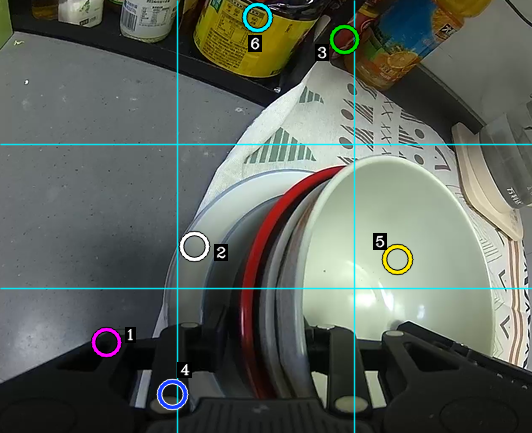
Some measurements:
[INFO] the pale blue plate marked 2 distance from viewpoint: 7 inches
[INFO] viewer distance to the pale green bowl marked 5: 8 inches
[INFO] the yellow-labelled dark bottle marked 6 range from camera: 8 inches
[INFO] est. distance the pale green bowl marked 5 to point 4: 7 inches
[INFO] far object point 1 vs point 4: Point 1
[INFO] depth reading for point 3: 14 inches
